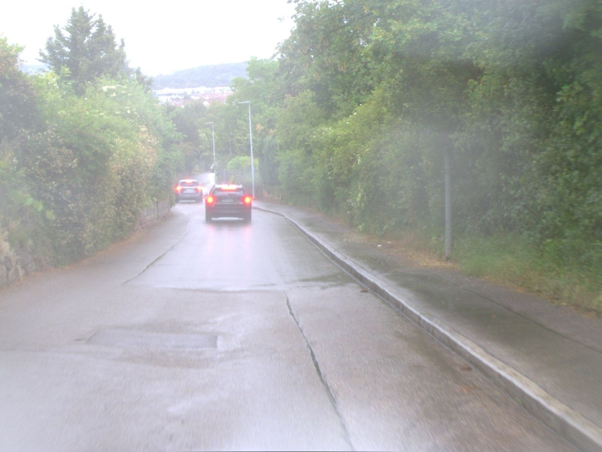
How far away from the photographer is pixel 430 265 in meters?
20.2

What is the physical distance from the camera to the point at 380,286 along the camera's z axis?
18.8m

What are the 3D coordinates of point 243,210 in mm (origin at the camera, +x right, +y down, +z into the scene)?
(-2156, -568, 48520)

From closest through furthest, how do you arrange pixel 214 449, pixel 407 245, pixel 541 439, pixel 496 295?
pixel 214 449
pixel 541 439
pixel 496 295
pixel 407 245

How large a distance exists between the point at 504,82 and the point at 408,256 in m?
6.01

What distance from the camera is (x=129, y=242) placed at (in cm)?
2987

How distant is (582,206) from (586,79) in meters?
1.67

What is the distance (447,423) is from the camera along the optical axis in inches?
326

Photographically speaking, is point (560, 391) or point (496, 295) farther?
point (496, 295)

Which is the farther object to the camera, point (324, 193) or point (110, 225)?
point (324, 193)

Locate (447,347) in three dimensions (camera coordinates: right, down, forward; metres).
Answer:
(1.36, 1.12, 12.01)

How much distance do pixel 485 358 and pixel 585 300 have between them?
3655 millimetres

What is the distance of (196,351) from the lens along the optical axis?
11587 mm

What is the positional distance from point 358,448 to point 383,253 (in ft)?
54.7

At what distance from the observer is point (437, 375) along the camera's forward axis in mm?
10376

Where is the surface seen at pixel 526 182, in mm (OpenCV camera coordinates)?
(3129, -600, 17966)

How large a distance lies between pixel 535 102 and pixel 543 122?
1.61 metres

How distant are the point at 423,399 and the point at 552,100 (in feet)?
24.1

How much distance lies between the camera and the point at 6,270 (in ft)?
59.2

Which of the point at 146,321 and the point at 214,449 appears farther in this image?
the point at 146,321

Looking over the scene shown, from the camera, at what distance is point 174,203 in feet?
167

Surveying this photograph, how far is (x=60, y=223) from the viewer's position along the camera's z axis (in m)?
23.3

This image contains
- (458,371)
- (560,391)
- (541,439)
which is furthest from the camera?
(458,371)
